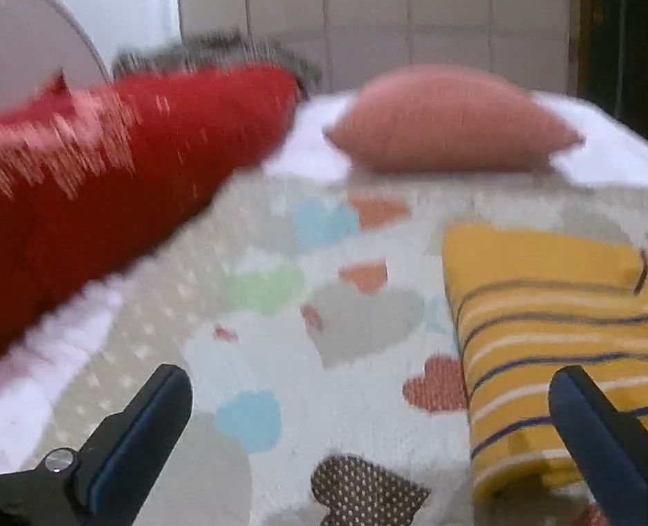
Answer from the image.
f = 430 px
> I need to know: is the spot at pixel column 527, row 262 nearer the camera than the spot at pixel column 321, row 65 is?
Yes
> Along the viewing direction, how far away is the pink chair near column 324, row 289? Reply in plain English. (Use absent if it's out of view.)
absent
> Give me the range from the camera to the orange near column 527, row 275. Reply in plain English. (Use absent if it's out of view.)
absent
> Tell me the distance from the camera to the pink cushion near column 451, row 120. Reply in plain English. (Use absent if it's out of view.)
About 594 millimetres.
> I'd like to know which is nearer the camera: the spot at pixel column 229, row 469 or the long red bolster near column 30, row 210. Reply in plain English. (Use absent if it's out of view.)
The spot at pixel column 229, row 469 is in front.
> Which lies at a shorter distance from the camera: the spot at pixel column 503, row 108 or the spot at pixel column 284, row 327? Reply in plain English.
The spot at pixel column 284, row 327 is closer to the camera.
